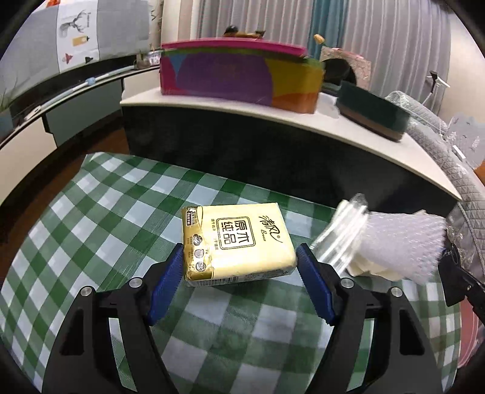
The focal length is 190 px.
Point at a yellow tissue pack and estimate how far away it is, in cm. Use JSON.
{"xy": [238, 242], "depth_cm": 11.3}
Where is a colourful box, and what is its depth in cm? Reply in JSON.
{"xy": [239, 75], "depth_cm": 19.6}
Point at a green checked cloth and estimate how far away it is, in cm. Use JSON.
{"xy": [90, 212], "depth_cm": 18.6}
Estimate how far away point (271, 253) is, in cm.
11.2
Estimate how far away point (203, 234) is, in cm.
11.3
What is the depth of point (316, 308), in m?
0.074
